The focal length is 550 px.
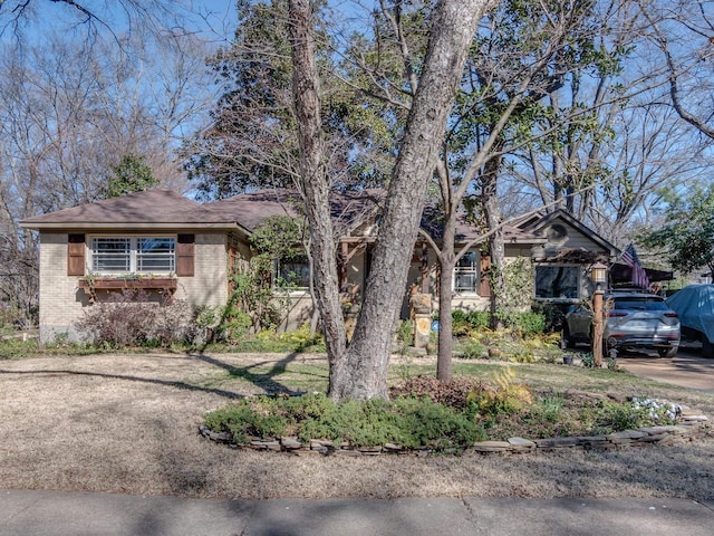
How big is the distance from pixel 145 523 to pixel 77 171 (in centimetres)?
2179

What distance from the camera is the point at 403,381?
7.60m

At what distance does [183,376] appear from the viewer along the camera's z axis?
9.12 meters

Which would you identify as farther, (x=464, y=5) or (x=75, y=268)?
(x=75, y=268)

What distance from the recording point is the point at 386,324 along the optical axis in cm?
568

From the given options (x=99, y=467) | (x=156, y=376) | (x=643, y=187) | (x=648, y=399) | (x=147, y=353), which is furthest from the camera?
(x=643, y=187)

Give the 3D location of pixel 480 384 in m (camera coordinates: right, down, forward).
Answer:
(1.53, 1.45, 6.86)

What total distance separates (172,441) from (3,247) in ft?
54.8

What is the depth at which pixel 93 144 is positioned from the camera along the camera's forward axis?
22922 mm

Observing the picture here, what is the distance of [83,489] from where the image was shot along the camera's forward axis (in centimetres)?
429

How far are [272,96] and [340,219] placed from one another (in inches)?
153

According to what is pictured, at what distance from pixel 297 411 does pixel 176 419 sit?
1.64 metres

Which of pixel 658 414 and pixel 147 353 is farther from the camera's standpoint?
pixel 147 353

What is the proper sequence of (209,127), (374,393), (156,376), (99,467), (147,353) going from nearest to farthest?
(99,467) < (374,393) < (156,376) < (147,353) < (209,127)

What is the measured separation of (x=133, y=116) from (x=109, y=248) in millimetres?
13650

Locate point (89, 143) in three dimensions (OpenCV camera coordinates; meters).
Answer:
(-11.00, -5.12, 22.78)

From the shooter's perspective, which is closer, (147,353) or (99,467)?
(99,467)

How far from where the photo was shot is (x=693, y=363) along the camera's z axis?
12.4 m

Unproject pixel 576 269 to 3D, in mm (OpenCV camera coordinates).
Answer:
(7207, 55, 18188)

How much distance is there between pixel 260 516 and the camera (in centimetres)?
381

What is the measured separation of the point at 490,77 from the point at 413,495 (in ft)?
20.6

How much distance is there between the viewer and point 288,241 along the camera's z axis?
14039 mm

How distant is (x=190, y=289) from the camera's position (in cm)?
1347
